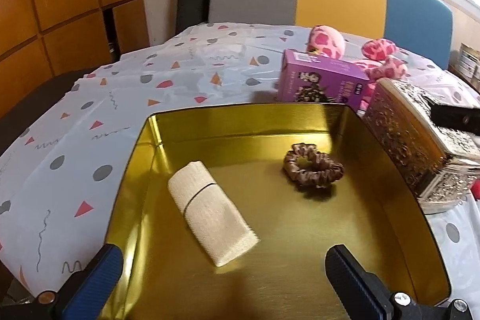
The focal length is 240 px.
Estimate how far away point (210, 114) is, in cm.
30.6
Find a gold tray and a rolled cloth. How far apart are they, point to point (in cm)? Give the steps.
Gold tray: at (266, 313), depth ≈ 17.5 cm
Rolled cloth: at (212, 212), depth ≈ 21.0 cm
Offset across the image ≈ 9.3 cm
Depth offset = 21.0 - 17.5 = 3.5 cm
Straight-line distance = √(offset across the image² + depth offset²) = √(9.3² + 3.5²) = 9.9 cm
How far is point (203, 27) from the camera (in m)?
0.802
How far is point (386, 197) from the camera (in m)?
0.229
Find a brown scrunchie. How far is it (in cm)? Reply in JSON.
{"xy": [313, 165], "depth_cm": 27.8}
